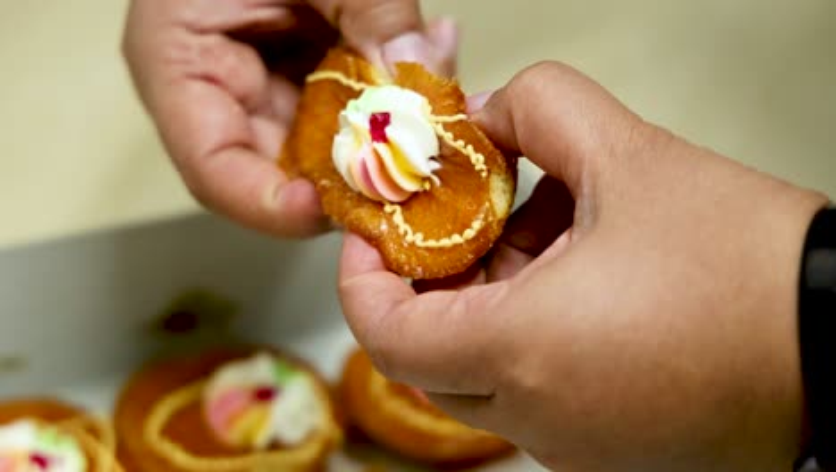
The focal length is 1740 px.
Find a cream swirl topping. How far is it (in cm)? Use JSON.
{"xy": [261, 403], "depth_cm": 49.0}
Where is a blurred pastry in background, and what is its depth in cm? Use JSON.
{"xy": [409, 421], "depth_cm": 48.4}
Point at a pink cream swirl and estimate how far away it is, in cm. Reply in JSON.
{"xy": [386, 143], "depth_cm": 38.0}
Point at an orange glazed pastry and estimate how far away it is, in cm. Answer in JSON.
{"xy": [401, 165], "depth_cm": 38.1}
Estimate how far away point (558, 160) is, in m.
0.35
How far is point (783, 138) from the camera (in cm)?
55.2
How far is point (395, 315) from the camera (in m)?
0.35
